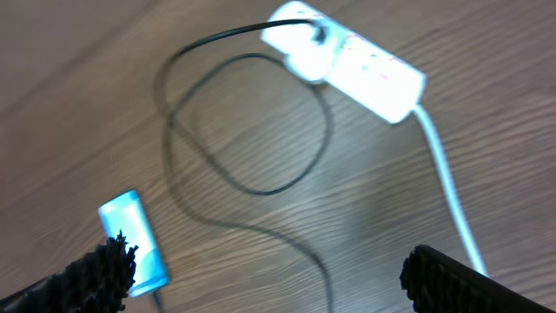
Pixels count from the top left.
[INFO] the phone at x=122, y=213 side relative to gripper (left/right): Left
[INFO] forward TCP travel left to the phone at x=122, y=213: 29.5 centimetres
